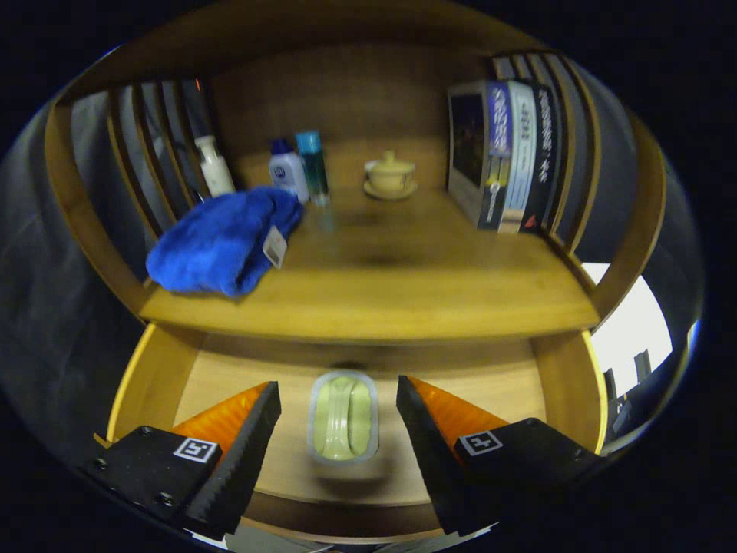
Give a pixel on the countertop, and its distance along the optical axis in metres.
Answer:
(375,299), 0.240 metres

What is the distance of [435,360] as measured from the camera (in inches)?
11.90

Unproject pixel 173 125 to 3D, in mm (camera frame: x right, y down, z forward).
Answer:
(-301, -294, 239)

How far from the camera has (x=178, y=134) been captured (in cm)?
25.7

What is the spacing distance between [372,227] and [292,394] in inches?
10.89

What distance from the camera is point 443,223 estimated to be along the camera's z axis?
350 mm

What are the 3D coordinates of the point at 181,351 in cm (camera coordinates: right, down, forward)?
(-26.8, 12.4, 27.5)

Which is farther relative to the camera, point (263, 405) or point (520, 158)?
point (520, 158)

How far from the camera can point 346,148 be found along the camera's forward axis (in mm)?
420

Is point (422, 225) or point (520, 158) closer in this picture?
point (520, 158)

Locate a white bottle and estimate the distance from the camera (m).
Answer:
(215, 166), 0.334 m

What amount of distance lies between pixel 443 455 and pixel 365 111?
0.509m

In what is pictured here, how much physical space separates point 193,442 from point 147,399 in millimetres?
273

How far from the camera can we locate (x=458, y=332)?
20.3cm

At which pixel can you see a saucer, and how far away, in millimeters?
[390, 196], 397 millimeters

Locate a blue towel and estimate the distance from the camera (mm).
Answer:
[225,240], 229 mm

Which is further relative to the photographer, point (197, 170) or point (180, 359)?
point (197, 170)

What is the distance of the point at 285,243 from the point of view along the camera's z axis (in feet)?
1.014

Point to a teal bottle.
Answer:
(314, 166)

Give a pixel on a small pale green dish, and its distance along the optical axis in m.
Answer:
(342, 417), 0.237 m

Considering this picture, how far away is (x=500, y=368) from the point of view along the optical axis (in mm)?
285

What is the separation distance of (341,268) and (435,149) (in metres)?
0.340

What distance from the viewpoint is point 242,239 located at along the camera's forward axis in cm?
23.4
